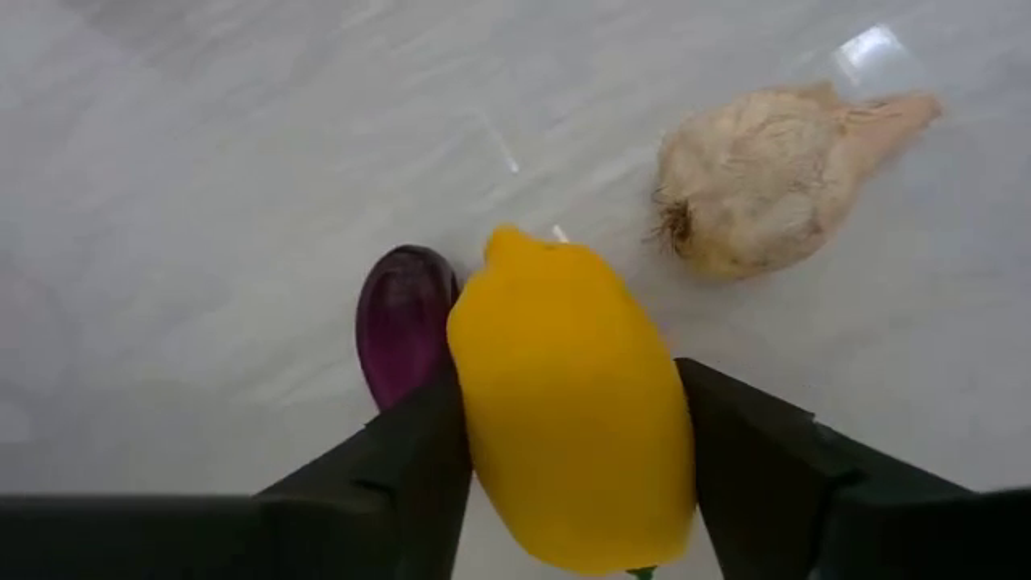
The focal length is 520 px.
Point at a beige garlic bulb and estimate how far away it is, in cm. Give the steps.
Location: (767, 160)
Edge pixels: (768, 89), (828, 237)
Size in pixels = √((828 - 768)² + (237 - 89)²) = 160 px
Actual size ≈ 3.3 cm
Distance from the camera = focal length × actual size / size in pixels = 520 × 3.3 / 160 = 10.7 cm
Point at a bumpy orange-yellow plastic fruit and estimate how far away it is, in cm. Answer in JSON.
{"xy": [574, 400], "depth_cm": 8.6}
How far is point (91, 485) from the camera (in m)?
0.147
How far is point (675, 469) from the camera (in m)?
0.087
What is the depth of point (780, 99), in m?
0.105
